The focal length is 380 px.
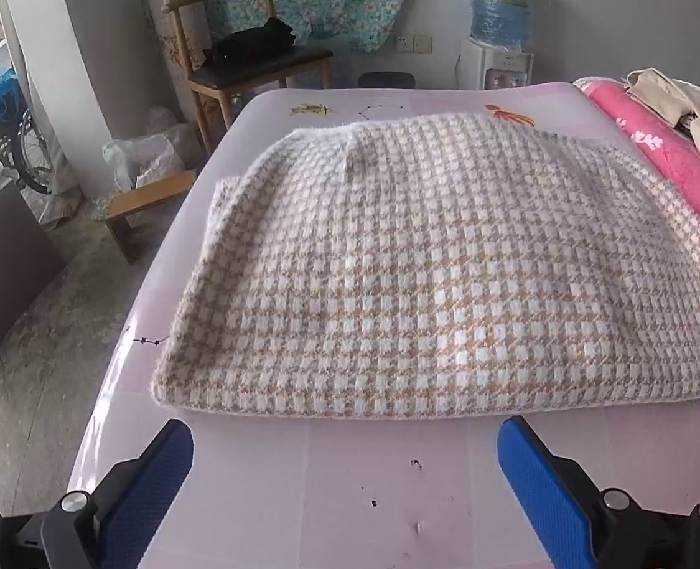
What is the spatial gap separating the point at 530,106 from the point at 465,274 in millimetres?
455

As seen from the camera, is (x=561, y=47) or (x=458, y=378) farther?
(x=561, y=47)

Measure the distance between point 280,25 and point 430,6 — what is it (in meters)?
0.76

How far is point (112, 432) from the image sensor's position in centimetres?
21.9

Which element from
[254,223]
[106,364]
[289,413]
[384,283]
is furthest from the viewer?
[106,364]

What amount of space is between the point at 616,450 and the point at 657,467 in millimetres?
39

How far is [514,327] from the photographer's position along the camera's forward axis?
0.690ft

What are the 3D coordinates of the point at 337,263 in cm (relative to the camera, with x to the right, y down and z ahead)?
(-0.8, -1.4, 25.6)

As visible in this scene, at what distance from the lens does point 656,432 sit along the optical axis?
190 mm

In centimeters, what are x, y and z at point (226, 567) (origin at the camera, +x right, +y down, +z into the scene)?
(-7.0, 15.7, 16.3)

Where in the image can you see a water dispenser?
(499, 40)

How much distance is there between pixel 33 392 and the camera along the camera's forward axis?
77.7 cm

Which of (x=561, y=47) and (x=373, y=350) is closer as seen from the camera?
(x=373, y=350)

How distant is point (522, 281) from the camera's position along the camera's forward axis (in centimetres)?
22.1

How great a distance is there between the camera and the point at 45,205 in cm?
131.2

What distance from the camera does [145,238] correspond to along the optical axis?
1.09m

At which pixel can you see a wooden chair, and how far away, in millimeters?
(244,65), 1038 millimeters

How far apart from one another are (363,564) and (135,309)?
272 millimetres

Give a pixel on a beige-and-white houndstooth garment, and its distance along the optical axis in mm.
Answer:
(443, 270), 239 mm

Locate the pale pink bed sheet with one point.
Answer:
(375, 519)

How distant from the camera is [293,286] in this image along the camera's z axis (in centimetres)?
25.4
